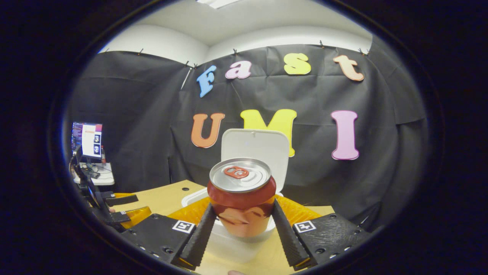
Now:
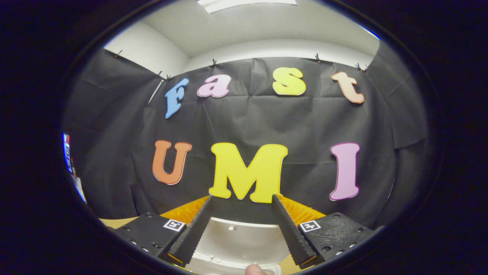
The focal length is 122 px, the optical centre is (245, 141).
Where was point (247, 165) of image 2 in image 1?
[267, 125]
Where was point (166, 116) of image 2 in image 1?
[200, 95]
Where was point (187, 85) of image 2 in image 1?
[215, 71]
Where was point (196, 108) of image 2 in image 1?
[226, 87]
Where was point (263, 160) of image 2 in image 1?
[278, 121]
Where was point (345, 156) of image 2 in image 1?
[344, 121]
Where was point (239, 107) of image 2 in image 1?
[259, 84]
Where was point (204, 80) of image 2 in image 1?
[230, 66]
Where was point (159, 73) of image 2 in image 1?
[186, 63]
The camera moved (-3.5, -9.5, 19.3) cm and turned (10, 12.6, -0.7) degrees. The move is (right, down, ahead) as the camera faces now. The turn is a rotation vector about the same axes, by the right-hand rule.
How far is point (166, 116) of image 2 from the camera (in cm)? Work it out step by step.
Match in image 1: (200, 95)
Lens distortion: too large to triangulate
Depth ≈ 69.3 cm
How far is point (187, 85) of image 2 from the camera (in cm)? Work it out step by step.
Match in image 1: (215, 71)
Lens distortion: too large to triangulate
Depth ≈ 73.5 cm
